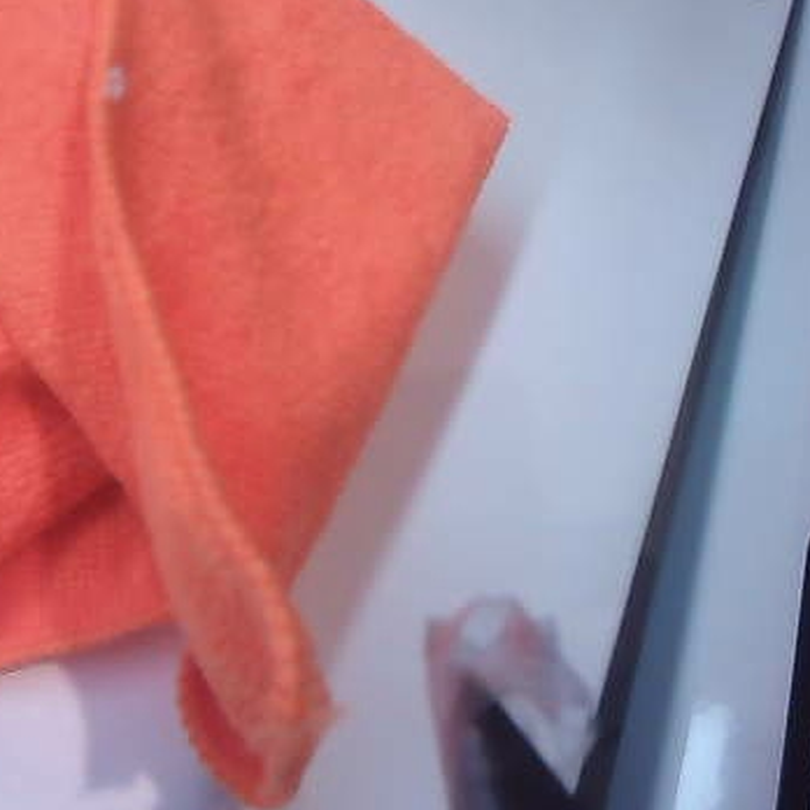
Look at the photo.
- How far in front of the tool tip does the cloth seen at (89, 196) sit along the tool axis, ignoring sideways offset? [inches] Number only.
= 3.4
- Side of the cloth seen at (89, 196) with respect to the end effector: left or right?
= left
